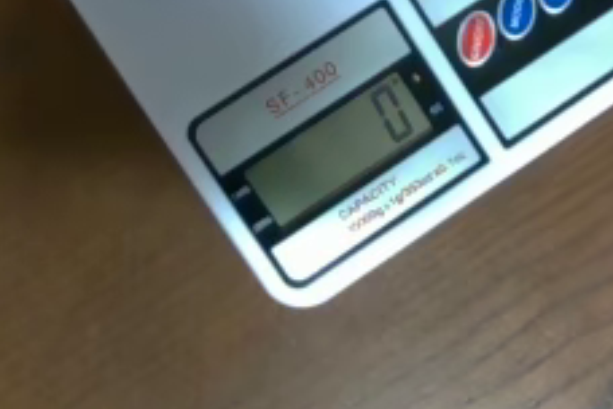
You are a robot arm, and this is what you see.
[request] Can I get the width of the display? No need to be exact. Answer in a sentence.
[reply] To fit around the display, the fingers should spread 2 centimetres.
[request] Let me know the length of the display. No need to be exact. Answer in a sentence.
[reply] Measured end to end, the display is approximately 5 centimetres.
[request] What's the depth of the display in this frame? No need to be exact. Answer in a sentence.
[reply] Relative to the camera, the display sits at a depth of 25 centimetres.
